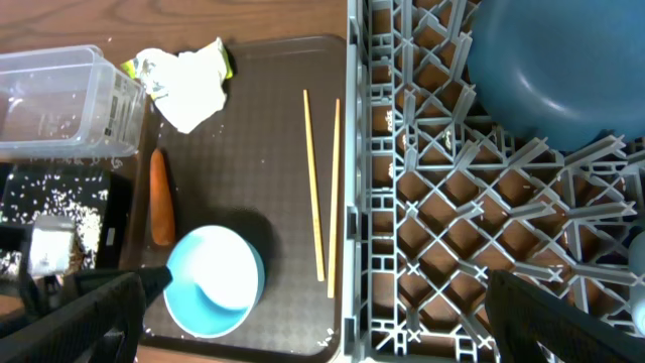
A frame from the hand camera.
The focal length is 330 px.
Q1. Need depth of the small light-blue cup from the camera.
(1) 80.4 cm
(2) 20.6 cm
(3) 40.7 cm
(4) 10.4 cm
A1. 3

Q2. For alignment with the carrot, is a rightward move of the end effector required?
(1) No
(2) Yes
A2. 1

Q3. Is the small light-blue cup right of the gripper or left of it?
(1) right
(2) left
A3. 2

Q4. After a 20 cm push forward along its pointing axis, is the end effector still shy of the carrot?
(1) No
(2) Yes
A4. 2

